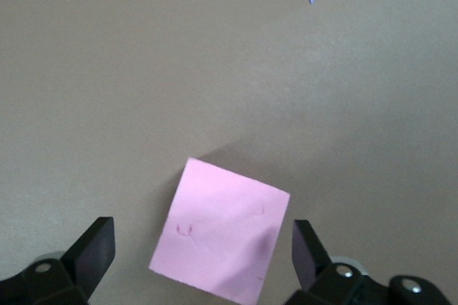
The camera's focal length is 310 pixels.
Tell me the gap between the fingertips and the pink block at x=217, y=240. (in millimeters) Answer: 9
